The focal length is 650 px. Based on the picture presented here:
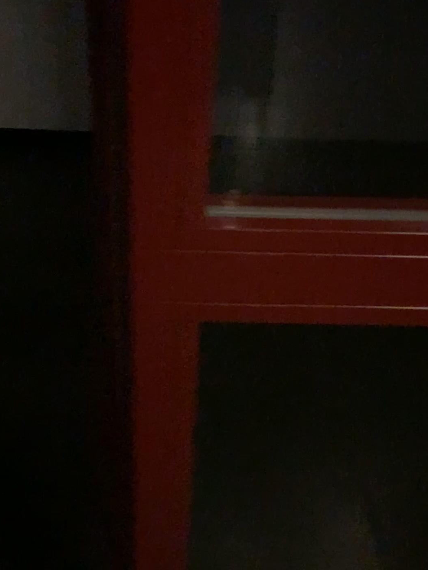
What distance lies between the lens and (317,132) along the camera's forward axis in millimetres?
3277

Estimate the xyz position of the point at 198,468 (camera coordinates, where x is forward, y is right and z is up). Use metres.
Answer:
(1.71, -0.04, -0.47)

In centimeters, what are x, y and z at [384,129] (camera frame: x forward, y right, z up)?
(329, 87, 79)

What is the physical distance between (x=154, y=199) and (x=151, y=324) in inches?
4.6

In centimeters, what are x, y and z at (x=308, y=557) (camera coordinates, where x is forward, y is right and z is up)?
(150, 21, -61)

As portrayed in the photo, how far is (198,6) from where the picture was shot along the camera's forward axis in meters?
0.40

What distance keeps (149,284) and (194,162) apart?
0.11 m

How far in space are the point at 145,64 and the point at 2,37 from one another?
2.89 metres

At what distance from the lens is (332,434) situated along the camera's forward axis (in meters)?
1.80

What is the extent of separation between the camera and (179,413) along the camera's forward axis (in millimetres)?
607

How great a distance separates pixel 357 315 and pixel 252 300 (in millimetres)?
91

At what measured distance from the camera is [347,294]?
0.54m

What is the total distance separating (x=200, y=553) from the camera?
149cm

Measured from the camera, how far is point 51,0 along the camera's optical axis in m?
2.86

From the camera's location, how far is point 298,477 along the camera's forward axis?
5.52 feet

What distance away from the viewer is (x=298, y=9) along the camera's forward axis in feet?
9.67
